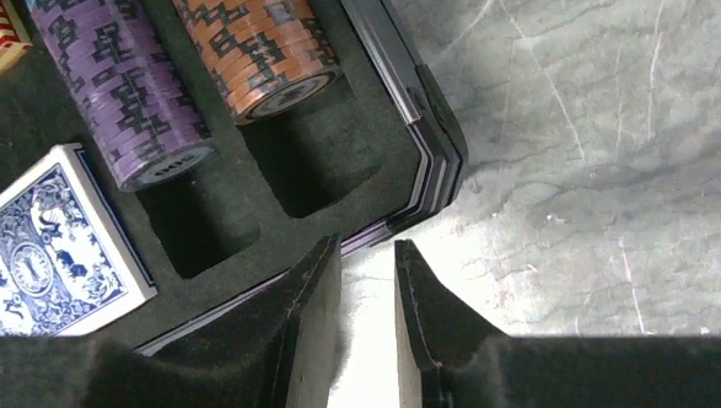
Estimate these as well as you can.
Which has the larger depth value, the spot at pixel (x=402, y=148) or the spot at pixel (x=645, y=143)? spot at pixel (x=645, y=143)
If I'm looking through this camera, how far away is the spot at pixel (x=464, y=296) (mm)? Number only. 216
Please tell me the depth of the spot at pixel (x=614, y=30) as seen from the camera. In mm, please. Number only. 179
